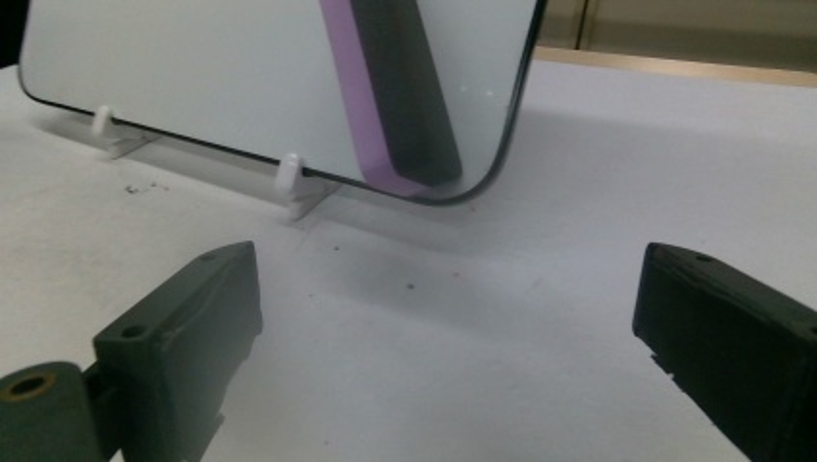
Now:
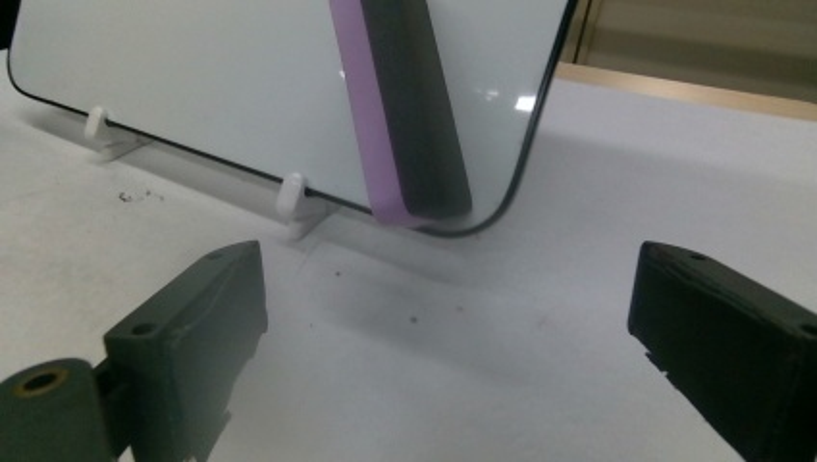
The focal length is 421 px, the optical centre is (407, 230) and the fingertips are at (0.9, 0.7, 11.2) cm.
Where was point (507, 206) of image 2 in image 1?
[497, 172]
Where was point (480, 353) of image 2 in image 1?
[476, 314]
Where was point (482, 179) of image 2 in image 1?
[471, 146]
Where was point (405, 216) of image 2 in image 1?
[394, 178]
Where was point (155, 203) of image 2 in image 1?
[160, 193]
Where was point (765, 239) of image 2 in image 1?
[764, 199]
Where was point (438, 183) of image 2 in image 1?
[425, 146]
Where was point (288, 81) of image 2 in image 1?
[281, 67]
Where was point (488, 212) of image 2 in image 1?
[478, 177]
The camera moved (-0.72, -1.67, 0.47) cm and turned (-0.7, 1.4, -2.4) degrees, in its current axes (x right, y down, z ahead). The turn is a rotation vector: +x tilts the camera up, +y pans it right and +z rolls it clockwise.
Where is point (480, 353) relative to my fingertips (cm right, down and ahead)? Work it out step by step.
Match in image 1: (476, 314)
Lens distortion: small
Without the rotation = (476, 314) rotated by (0.7, -1.4, 2.4) degrees = (462, 311)
Shift in y = 311 - 353 = -42 px
Pixels from centre = 311 - 230 = 81 px
Depth = (focal length · move down - pixels from centre · move ahead) / shift = (421 · (-1.67) - 81 · 0.47) / (-42) = (-703.07 - 38.07) / (-42) = -741.14 / (-42) = 17.6 cm
Right of the camera = (x - centre x) · depth / focal length = (480 - 407) · 17.6 / 421 = 3.1 cm
Down from the camera = (y - centre y) · depth / focal length = (353 - 230) · 17.6 / 421 = 5.1 cm
From the fingertips = (right, down, depth) - fingertips = (3.1, 5.1, 17.6) - (0.9, 0.7, 11.2) = (2.2, 4.4, 6.4) cm
Between the fingers? no
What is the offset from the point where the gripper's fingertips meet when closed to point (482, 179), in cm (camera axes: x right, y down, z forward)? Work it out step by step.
Match in image 1: (471, 146)
Lens distortion: small
Without the rotation = (471, 146) rotated by (0.7, -1.4, 2.4) degrees = (464, 143)
Shift in y = 143 - 179 = -36 px
Pixels from centre = 143 - 230 = -87 px
Depth = (focal length · move down - pixels from centre · move ahead) / shift = (421 · (-1.67) - (-87) · 0.47) / (-36) = (-703.07 - (-40.89)) / (-36) = -662.18 / (-36) = 18.4 cm
Right of the camera = (x - centre x) · depth / focal length = (482 - 407) · 18.4 / 421 = 3.3 cm
Down from the camera = (y - centre y) · depth / focal length = (179 - 230) · 18.4 / 421 = -2.2 cm
From the fingertips = (right, down, depth) - fingertips = (3.3, -2.2, 18.4) - (0.9, 0.7, 11.2) = (2.4, -2.9, 7.2) cm
Between the fingers? no
